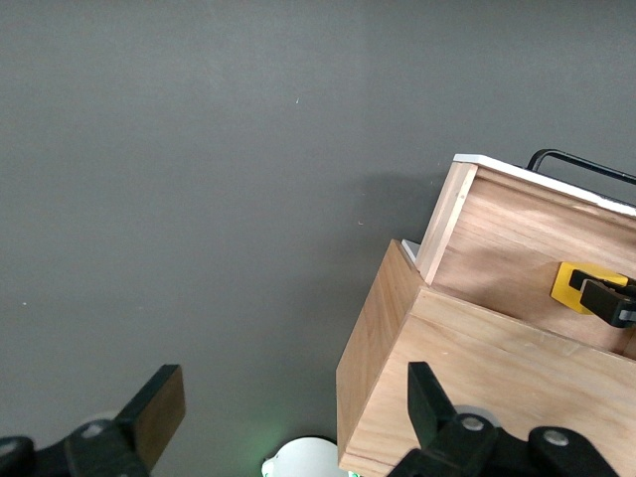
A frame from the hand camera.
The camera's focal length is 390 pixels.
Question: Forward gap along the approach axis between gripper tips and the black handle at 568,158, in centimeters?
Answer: 27.7 cm

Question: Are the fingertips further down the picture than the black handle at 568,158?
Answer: yes

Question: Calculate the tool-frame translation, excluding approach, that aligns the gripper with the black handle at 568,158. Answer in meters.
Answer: right 0.288 m, then up 0.133 m

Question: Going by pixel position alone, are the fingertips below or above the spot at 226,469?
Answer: above

